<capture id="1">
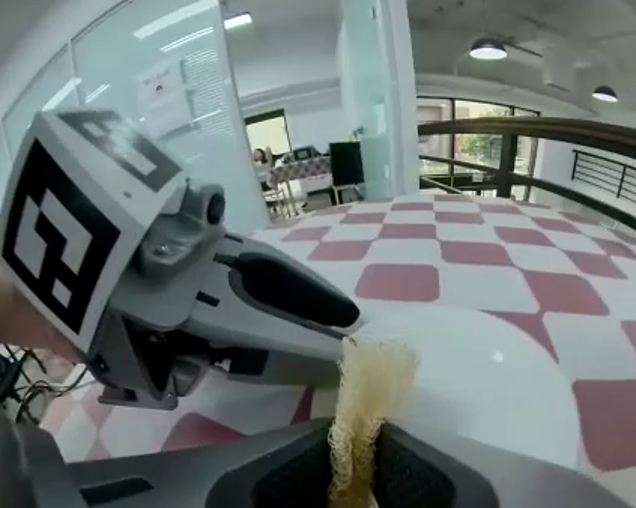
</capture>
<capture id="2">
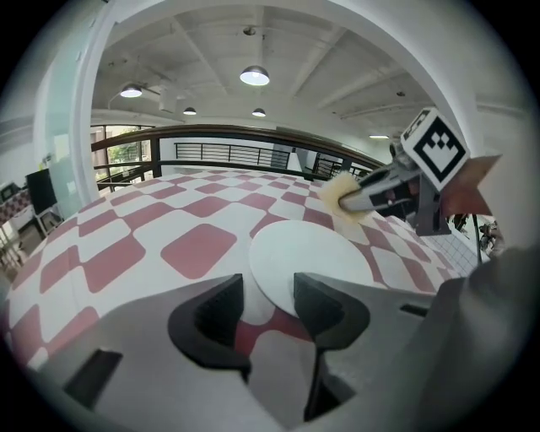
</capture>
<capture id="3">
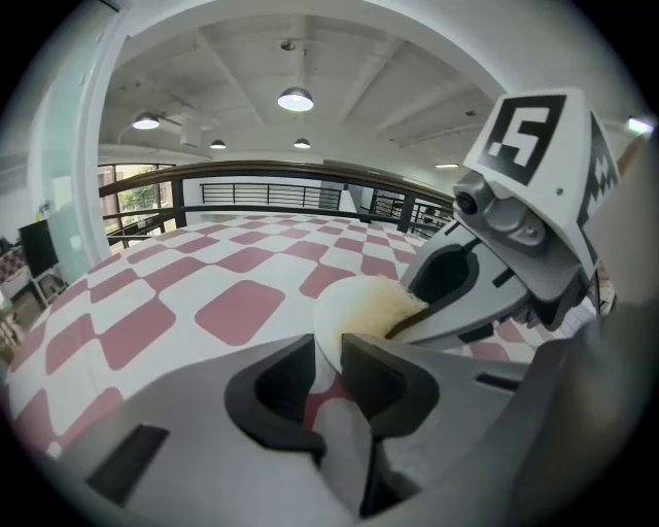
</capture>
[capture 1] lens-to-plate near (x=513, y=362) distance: 10.1 cm
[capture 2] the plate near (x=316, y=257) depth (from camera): 15.2 cm
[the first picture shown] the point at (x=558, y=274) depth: 16.5 cm
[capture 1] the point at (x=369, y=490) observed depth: 7.0 cm
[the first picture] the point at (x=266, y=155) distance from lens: 342.6 cm
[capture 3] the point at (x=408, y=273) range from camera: 13.8 cm
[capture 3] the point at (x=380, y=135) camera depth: 404.3 cm
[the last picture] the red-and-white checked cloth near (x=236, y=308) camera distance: 14.2 cm
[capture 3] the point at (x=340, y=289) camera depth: 15.3 cm
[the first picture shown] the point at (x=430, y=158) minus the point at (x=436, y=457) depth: 129.9 cm
